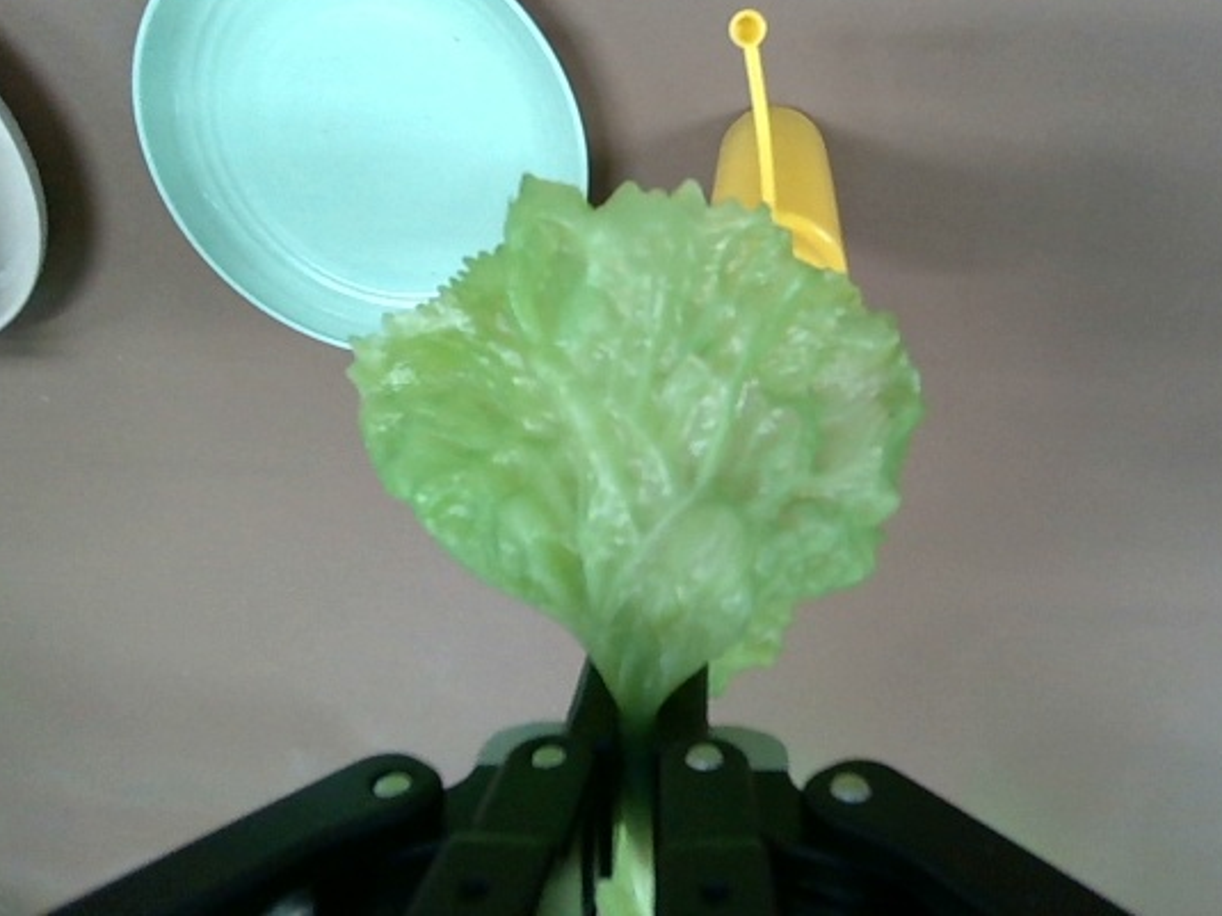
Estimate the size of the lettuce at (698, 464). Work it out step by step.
Real size ≈ 7.9 cm
Edge pixels: (487, 253), (825, 591)
Apparent size = √((825 − 487)² + (591 − 253)²) = 478 px
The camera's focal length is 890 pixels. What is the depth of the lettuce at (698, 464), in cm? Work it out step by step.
Depth = focal length × real size / apparent size = 890 × 7.9 / 478 = 14.7 cm
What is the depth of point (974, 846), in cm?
9.9
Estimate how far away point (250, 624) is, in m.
0.571
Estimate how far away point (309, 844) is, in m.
0.099
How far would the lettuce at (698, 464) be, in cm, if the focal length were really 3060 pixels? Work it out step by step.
Depth = focal length × real size / apparent size = 3060 × 7.9 / 478 = 50.6 cm
